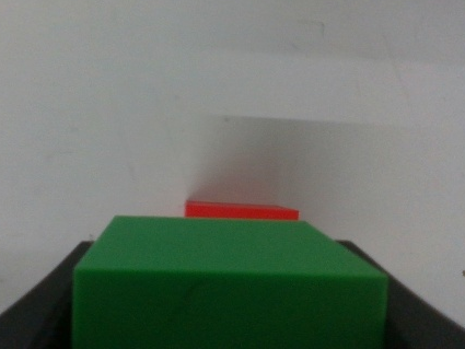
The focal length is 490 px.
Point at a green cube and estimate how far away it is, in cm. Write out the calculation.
Location: (198, 283)
Edges: (74, 282), (386, 282)
Apparent size = 386 - 74 = 312 px
True size ~ 5.8 cm
Depth = focal length * true size / apparent size = 490 * 5.8 / 312 = 9.1 cm
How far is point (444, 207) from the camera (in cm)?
26.3
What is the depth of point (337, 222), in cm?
26.1
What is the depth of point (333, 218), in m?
0.261
